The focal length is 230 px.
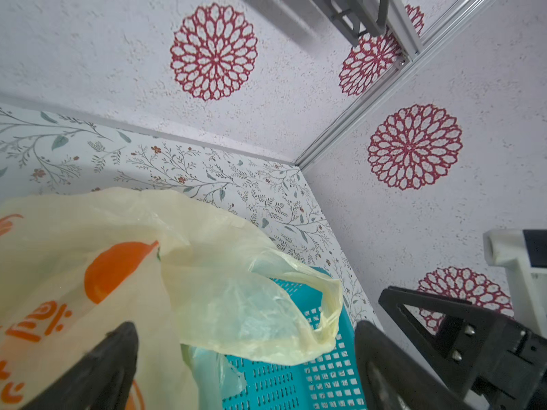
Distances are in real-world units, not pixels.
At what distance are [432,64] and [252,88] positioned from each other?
0.468 metres

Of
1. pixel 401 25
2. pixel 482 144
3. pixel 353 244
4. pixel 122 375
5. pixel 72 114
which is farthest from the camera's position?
pixel 353 244

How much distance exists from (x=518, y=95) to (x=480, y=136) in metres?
0.086

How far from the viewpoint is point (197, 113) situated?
502 mm

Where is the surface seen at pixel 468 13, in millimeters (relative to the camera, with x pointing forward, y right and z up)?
(560, 431, 400)

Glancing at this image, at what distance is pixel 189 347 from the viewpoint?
207 millimetres

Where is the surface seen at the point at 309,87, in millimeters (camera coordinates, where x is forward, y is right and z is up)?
(592, 87, 278)

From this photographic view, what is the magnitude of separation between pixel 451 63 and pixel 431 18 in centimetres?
11.0

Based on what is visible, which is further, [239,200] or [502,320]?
[239,200]

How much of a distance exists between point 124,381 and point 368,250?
73.0 cm

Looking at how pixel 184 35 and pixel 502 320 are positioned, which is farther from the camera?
pixel 184 35

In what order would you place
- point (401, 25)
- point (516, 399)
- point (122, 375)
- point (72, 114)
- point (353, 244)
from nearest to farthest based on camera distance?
point (122, 375)
point (516, 399)
point (72, 114)
point (401, 25)
point (353, 244)

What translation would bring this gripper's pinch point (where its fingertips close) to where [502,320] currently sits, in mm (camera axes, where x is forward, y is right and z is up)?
(90, 174, -27)

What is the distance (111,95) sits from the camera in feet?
1.265

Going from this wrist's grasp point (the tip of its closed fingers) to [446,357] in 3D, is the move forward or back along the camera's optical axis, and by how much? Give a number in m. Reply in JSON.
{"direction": "forward", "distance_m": 0.105}

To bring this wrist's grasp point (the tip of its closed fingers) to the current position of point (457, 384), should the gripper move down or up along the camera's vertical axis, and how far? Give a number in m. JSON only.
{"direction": "down", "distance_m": 0.075}

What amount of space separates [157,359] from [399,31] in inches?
26.59

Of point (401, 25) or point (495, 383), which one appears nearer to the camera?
point (495, 383)

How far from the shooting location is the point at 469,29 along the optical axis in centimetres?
57.6

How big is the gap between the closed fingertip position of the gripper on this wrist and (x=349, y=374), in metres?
0.328

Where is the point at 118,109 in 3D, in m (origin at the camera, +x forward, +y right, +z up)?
(0.410, -0.298, 0.171)

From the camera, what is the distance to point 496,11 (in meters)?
0.545

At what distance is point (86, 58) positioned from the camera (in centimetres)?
32.9

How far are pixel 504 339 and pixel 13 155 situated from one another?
532mm

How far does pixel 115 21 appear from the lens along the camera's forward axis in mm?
313

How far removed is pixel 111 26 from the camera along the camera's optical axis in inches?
12.39

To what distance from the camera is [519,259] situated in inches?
8.47
